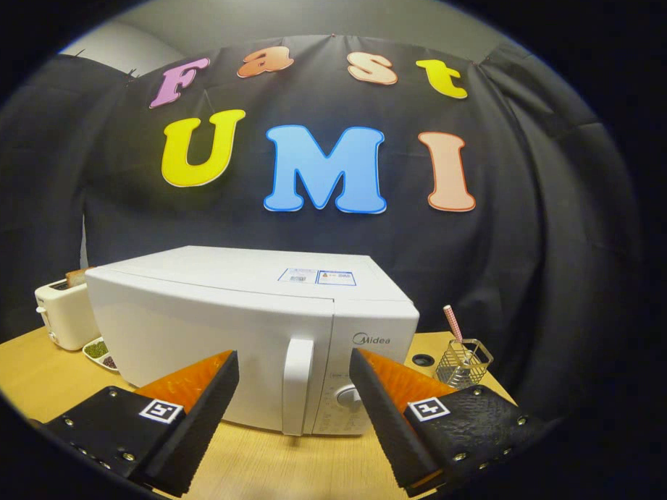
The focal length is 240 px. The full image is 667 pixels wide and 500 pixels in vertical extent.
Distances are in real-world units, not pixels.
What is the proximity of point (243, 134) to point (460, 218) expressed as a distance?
70.9cm

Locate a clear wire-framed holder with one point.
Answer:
(464, 363)

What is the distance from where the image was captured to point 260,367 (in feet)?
0.584

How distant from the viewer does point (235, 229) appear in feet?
2.094

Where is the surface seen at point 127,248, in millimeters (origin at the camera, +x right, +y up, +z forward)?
(-736, 17, 622)

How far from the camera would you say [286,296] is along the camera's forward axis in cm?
18.2

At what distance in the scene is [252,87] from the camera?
60.9 cm

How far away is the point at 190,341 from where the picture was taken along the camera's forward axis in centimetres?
17.3

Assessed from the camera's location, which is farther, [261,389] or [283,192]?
[283,192]

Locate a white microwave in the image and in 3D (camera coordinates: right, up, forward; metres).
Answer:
(254, 331), at (-0.061, -0.074, 0.170)

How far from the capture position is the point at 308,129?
24.25 inches

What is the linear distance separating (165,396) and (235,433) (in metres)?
0.231

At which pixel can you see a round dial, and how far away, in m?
(350, 396), 0.182 m

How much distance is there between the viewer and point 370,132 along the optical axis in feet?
2.020

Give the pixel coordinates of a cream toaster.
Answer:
(62, 316)

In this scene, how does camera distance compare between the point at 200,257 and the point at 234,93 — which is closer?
the point at 200,257

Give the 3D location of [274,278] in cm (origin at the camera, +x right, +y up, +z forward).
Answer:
(-5.9, -3.3, 23.4)

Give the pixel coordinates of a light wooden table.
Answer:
[276,468]

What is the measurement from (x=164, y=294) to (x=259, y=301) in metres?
0.090

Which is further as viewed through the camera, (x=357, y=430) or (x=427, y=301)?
(x=427, y=301)

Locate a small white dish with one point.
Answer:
(102,352)

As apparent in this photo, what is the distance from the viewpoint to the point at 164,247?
2.071 ft

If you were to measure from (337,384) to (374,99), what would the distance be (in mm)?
823
